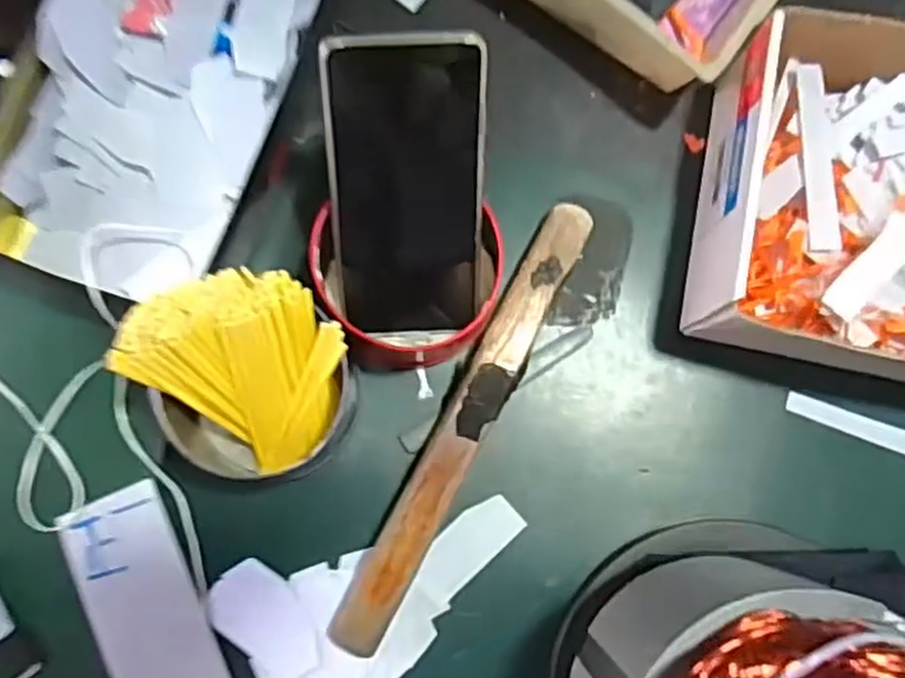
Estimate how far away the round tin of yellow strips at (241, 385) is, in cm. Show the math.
Edge pixels: (130, 307), (324, 447)
True size ≈ 12.6 cm
Size in the image = sqrt((324 - 130)^2 + (447 - 307)^2) = 239 px
Focal length ≈ 750 px
Depth = focal length * true size / size in the image = 750 * 12.6 / 239 = 39.5 cm
